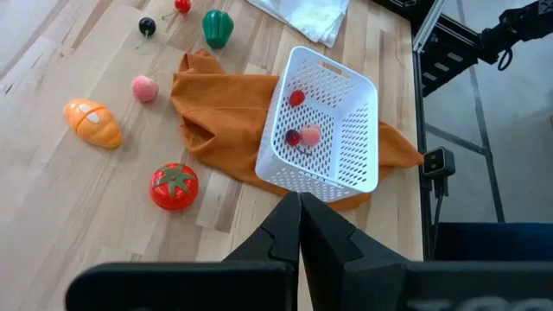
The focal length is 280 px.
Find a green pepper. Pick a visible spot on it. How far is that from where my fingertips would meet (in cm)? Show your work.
Where the fingertips would meet: pixel (304, 207), depth ≈ 11.0 cm
Green pepper: pixel (218, 24), depth ≈ 43.2 cm
Forward = object depth − fingertip depth = 43.2 − 11.0 = 32.2 cm
Right of the fingertips ≈ -10.3 cm
Down from the fingertips ≈ -22.6 cm
Total distance = √(forward² + right² + down²) = √(32.2² + (-10.3)² + (-22.6)²) = 40.7 cm
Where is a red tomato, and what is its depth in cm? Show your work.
Pixel: (174, 182)
Edge pixels: (150, 186), (198, 186)
Apparent size = 198 − 150 = 48 px
Real size ≈ 5.1 cm
Depth = focal length × real size / apparent size = 280 × 5.1 / 48 = 29.8 cm
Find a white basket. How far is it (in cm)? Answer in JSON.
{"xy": [348, 99], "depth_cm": 46.3}
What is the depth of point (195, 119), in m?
0.359
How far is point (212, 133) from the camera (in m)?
0.351
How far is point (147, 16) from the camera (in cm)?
43.3
